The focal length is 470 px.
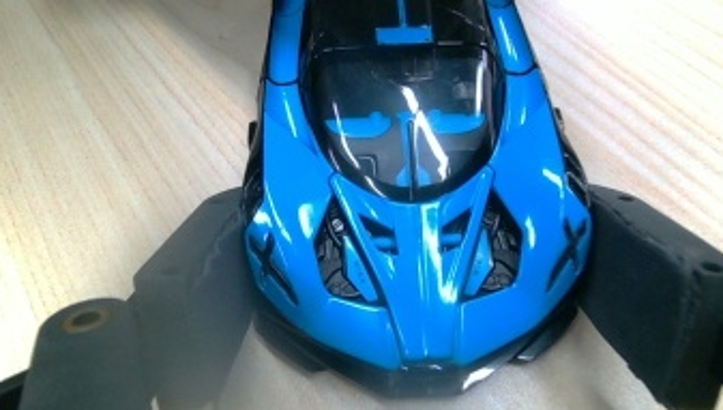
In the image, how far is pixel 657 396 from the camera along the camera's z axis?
6.7cm

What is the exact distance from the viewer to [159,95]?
0.14m

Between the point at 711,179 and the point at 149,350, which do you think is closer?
the point at 149,350

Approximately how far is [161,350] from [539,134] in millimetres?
69

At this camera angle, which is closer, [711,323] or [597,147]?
[711,323]

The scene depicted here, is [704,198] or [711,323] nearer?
[711,323]

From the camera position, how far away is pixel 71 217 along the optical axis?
11.7 centimetres

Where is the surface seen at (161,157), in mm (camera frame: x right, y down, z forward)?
(-53, -13, 124)

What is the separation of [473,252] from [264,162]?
38mm

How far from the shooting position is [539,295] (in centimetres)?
7.6

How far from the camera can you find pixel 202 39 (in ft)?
0.48

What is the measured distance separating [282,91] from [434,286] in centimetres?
4.5

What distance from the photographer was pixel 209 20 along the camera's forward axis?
0.15 m

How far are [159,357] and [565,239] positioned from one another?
6.5cm

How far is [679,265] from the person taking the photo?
62 millimetres

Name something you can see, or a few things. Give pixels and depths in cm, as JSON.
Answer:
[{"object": "car", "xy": [417, 179], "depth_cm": 7.7}]

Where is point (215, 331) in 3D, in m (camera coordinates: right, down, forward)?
(-0.022, 0.019, 0.072)

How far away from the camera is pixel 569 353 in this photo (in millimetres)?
98
